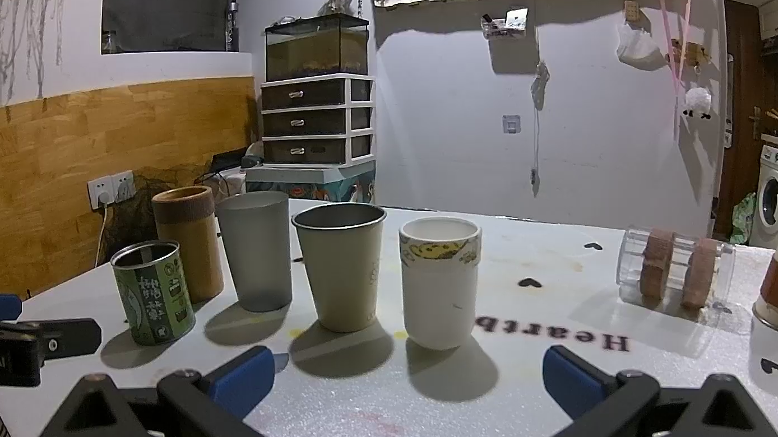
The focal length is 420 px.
**Measure the width of the white cup from the image. Roughly is fine.**
6 cm

**What's the depth of the white table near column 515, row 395 in this frame? Roughly is fine.**
28 cm

**The length of the white cup is what? Roughly is fine.**
11 cm

**Tell me the distance from the viewpoint to the green tin. Roughly is fine.**
32 cm

